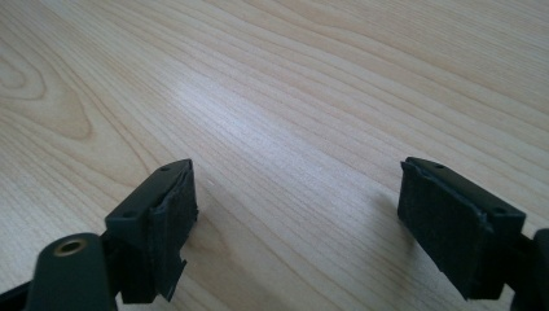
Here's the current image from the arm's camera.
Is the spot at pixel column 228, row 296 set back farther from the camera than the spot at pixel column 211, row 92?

no

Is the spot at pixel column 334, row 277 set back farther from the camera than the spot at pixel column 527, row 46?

no

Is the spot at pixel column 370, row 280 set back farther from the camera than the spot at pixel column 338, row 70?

no

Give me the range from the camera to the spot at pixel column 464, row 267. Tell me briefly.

Looks like 6.3 cm.

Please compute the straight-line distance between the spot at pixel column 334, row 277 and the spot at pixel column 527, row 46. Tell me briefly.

Just about 16.4 cm.

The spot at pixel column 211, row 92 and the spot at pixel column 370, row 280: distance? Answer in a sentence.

It comes to 10.1 cm.

